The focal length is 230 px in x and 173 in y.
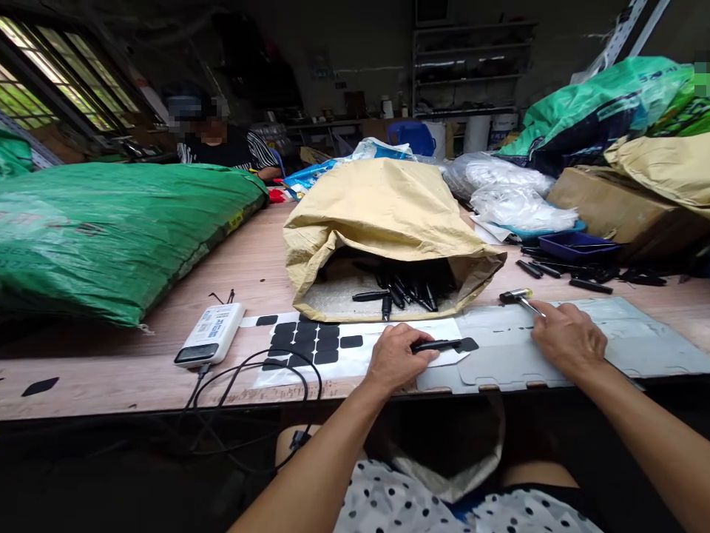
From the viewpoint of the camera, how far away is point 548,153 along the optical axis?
2.101ft

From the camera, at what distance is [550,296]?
1.357 ft

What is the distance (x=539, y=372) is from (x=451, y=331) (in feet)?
0.46

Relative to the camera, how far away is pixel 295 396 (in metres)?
0.35

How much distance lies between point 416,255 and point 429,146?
251.9 cm

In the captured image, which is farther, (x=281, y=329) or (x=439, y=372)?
(x=281, y=329)

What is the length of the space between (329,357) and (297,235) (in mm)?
317

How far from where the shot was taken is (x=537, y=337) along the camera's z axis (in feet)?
1.04

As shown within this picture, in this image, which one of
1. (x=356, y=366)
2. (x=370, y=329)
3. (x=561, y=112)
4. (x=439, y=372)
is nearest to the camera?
(x=439, y=372)

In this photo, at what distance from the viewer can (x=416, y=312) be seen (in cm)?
43.7

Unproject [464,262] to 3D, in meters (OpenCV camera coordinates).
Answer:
(0.223, -0.012, 0.440)

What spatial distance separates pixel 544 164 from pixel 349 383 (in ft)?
3.16

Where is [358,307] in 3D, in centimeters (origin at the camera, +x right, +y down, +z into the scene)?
(1.1, 11.1, 47.1)

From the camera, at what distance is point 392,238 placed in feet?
1.44

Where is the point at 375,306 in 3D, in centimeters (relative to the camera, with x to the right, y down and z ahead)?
(4.4, 10.8, 46.9)

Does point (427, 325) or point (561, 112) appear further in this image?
point (561, 112)

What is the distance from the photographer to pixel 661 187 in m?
0.35

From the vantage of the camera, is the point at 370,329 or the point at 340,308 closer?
the point at 370,329

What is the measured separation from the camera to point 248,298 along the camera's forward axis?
0.56m

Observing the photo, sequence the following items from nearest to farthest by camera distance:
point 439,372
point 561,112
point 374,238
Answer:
1. point 439,372
2. point 374,238
3. point 561,112

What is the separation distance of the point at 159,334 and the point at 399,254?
1.724 feet

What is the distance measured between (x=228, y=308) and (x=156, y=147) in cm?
317.7

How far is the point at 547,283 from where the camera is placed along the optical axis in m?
0.44
